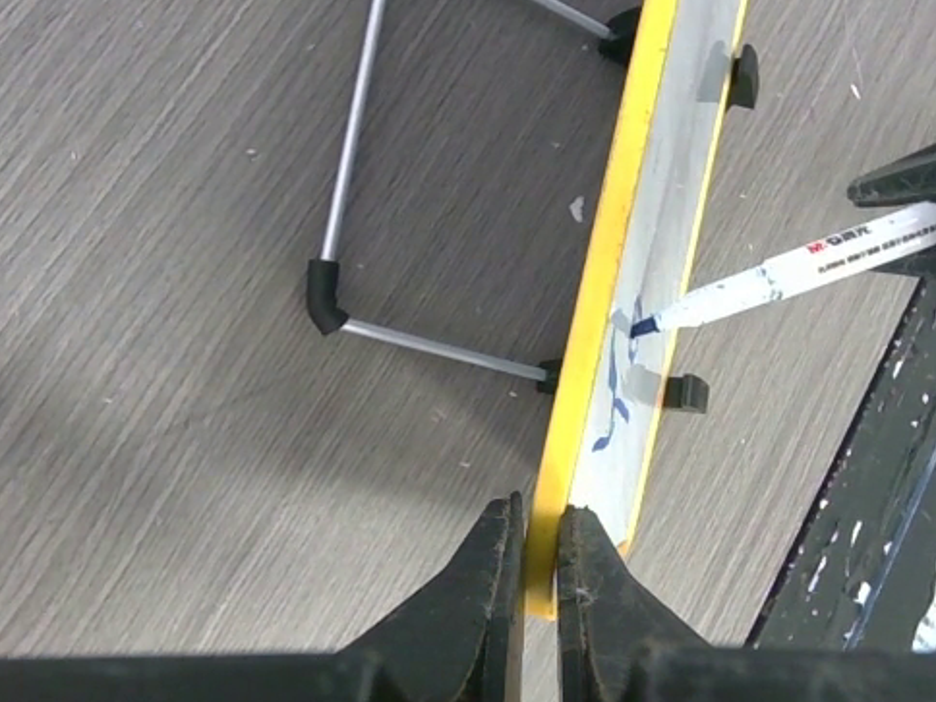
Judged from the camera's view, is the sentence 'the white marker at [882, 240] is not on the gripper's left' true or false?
true

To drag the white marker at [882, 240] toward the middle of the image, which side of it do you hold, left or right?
left

